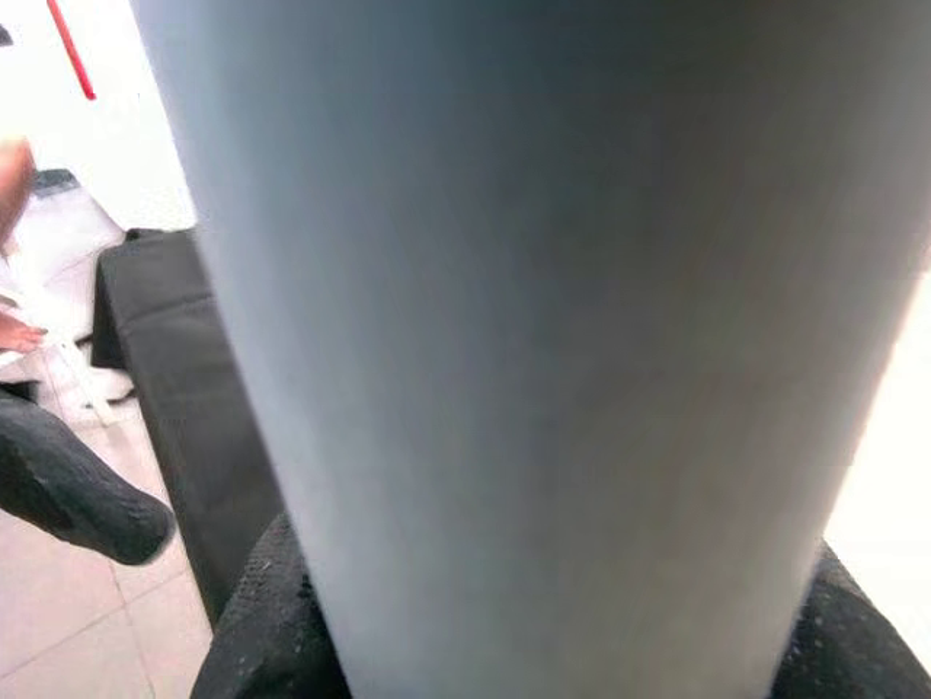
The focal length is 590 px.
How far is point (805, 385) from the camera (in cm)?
5.1
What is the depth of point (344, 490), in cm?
6.0
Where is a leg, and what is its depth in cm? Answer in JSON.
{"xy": [509, 334], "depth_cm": 4.9}
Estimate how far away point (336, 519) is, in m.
0.063
